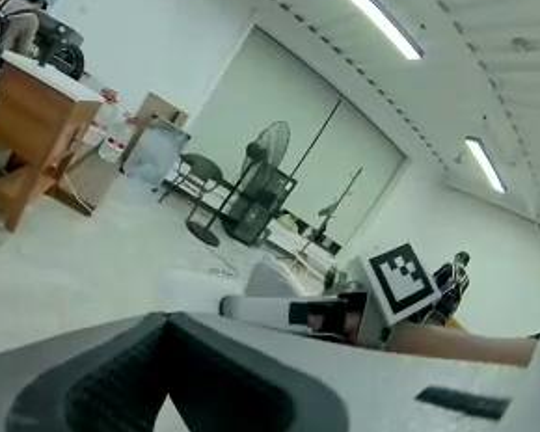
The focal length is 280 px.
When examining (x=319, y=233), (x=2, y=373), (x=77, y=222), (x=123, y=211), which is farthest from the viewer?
(x=319, y=233)

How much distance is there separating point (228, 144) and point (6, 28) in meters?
3.061

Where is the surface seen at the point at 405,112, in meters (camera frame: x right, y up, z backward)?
(2.289, 1.589, -4.601)

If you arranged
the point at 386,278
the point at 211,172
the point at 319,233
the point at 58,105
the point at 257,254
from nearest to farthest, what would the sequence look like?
the point at 386,278 → the point at 58,105 → the point at 211,172 → the point at 257,254 → the point at 319,233

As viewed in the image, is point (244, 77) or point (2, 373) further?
point (244, 77)

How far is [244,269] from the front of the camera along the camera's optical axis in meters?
2.998

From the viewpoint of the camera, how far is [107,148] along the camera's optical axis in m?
2.585

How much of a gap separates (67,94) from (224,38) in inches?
120.89

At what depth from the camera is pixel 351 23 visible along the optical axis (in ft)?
10.114

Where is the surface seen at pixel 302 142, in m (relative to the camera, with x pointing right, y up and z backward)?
(0.525, 1.103, -4.385)

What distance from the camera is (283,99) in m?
4.017

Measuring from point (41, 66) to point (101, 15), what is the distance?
2532 millimetres

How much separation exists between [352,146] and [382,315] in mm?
4890

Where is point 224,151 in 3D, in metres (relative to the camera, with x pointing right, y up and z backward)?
(-0.616, 0.909, -3.932)

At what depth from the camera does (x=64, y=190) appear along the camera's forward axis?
4.938 ft

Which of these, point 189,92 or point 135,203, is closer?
point 135,203

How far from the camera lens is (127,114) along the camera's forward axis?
8.912 feet

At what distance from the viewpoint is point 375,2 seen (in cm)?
204.7

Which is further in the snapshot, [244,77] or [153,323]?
[244,77]

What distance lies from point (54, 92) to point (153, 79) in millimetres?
2671

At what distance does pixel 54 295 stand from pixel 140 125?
2.602 m

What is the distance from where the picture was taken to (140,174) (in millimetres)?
3010

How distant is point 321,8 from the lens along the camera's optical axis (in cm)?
304.9
